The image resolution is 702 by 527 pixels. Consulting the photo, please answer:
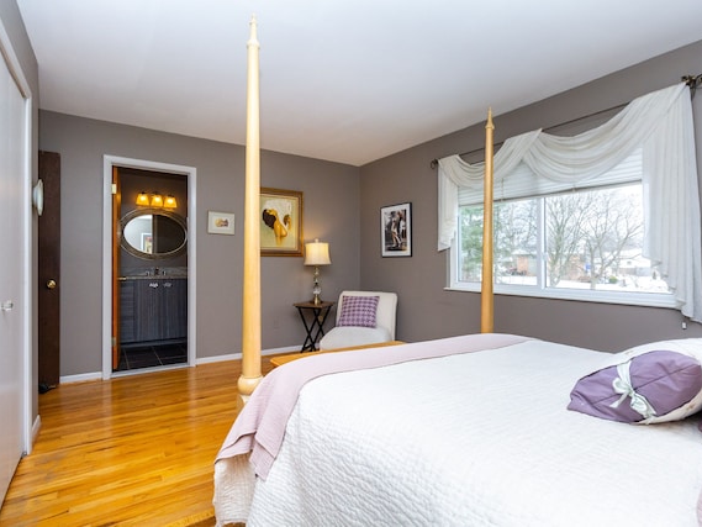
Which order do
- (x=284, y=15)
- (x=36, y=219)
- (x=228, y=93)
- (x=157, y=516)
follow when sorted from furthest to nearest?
(x=228, y=93), (x=36, y=219), (x=284, y=15), (x=157, y=516)

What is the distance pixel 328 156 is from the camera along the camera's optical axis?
4.68 metres

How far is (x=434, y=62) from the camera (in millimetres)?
2544

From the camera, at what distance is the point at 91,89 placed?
9.24ft

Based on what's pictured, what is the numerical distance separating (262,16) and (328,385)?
1.94m

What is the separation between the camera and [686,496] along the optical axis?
2.19ft

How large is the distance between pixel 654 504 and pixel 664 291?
2445mm

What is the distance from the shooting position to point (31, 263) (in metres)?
2.17

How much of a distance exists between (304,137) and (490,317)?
269 centimetres

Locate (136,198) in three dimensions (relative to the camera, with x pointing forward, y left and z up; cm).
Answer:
(499, 292, 88)

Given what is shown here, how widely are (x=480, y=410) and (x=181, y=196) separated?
5.31 m

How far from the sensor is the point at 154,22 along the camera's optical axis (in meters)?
2.06

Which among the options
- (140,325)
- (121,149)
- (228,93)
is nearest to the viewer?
(228,93)

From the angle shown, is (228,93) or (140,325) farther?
(140,325)

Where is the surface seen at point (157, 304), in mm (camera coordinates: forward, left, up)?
(4967, 2611, -548)

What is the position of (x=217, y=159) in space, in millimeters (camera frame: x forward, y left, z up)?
(4047, 1455, 1125)

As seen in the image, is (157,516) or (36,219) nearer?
(157,516)

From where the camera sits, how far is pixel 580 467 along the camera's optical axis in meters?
0.76

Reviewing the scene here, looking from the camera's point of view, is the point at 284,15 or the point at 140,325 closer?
the point at 284,15

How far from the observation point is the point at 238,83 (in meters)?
2.76

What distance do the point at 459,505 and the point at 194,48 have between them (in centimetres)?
266

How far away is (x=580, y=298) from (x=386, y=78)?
2165 millimetres

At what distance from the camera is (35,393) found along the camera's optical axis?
233 cm
